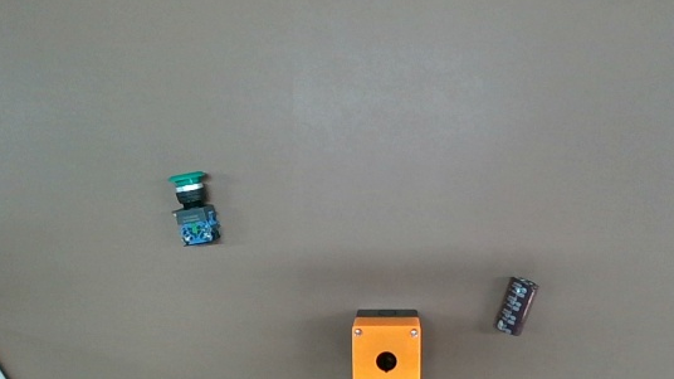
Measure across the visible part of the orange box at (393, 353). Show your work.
Real span ~ 7.2 cm
Endpoints: (352, 353), (420, 353)
Span in pixels = 420 - 352 = 68 px
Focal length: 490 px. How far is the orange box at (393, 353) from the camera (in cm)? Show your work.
Depth = focal length * real span / span in pixels = 490 * 7.2 / 68 = 51.9 cm
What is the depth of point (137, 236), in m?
0.558
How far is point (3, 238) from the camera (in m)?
0.557
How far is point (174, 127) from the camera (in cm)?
54.1
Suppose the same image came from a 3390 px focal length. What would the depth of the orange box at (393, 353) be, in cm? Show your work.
Depth = focal length * real span / span in pixels = 3390 * 7.2 / 68 = 358.9 cm
